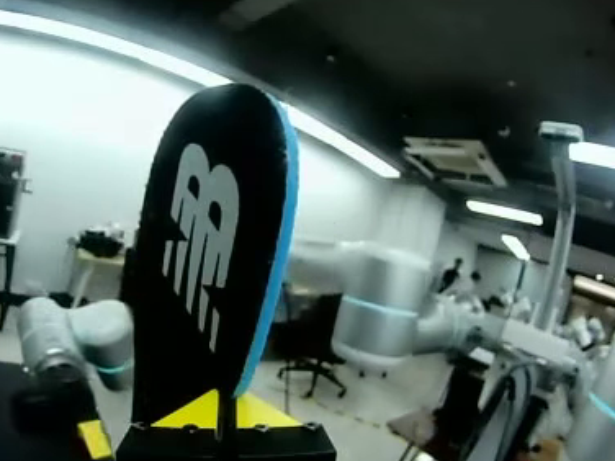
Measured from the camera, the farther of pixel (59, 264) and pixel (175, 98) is pixel (175, 98).
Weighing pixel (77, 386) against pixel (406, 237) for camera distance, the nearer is pixel (77, 386).
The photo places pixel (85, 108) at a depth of 2.46 metres.
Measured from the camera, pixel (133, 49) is 2.30 metres away.
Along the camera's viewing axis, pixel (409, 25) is 2.53 metres out.
